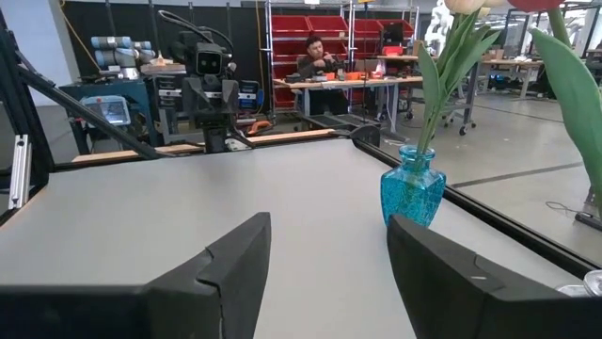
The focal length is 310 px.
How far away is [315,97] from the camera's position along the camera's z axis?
3409 mm

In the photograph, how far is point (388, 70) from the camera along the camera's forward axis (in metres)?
3.662

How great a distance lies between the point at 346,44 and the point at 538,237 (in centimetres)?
426.1

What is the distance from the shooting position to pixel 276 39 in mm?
4058

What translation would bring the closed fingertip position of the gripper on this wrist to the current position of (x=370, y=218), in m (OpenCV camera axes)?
(0.096, 0.056, 0.369)

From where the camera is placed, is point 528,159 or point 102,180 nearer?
point 102,180

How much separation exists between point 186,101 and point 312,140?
0.400 m

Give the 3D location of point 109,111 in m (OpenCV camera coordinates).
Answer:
(-1.456, -0.450, 2.277)

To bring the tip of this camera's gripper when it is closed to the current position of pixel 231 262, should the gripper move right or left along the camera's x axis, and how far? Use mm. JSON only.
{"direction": "left", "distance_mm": 26}

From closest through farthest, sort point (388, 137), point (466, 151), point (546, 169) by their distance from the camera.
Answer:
point (546, 169) → point (466, 151) → point (388, 137)

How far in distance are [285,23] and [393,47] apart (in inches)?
58.28

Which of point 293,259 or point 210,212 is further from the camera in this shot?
point 210,212

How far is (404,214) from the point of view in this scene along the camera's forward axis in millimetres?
400

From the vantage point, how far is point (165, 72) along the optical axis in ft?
8.044

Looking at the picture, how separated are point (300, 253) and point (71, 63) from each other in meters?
4.732

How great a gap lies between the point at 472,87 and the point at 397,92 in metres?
0.976

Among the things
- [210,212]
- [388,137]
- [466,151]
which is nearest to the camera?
[210,212]

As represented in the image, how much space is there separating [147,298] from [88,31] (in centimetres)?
472.7

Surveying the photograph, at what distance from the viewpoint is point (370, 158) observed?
28.47 inches

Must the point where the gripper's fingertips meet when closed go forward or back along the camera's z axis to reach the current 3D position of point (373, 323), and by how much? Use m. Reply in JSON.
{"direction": "forward", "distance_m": 0.186}

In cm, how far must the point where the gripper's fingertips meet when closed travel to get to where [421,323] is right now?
4.2

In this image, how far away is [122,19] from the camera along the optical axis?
3.671 metres

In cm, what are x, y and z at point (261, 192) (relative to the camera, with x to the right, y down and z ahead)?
(-7.5, 3.9, 56.3)

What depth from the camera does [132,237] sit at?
436 mm

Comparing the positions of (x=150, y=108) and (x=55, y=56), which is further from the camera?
(x=55, y=56)

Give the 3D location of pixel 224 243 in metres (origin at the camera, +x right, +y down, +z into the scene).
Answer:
(-0.020, 0.018, 0.078)

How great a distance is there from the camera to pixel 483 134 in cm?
376.9
